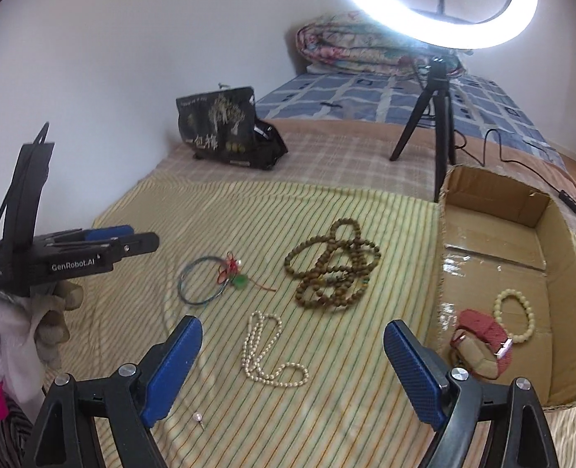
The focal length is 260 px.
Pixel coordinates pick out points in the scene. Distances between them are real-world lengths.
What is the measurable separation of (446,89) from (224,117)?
0.353m

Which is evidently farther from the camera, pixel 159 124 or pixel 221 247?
pixel 159 124

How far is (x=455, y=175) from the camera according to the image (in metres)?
0.261

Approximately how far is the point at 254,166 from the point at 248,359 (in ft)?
1.072

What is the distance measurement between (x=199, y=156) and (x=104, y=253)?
1.407ft

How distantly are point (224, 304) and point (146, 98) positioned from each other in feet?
1.735

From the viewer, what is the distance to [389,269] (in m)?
0.254

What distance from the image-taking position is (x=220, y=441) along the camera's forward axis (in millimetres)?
163

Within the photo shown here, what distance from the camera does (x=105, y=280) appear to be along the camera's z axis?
0.324 meters

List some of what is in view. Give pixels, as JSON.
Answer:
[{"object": "cardboard box", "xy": [557, 225]}, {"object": "pearl necklace", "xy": [251, 353]}]

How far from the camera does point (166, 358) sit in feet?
0.251

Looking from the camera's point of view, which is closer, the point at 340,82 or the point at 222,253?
the point at 222,253

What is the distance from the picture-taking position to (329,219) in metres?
0.319

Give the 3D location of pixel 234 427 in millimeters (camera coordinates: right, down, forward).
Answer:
(-47, 167, 172)

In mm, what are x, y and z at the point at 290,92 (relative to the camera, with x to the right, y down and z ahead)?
(10, -525, 844)

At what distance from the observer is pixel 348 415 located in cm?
16.5

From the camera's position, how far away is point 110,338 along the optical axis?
0.834ft

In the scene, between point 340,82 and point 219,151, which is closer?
point 219,151
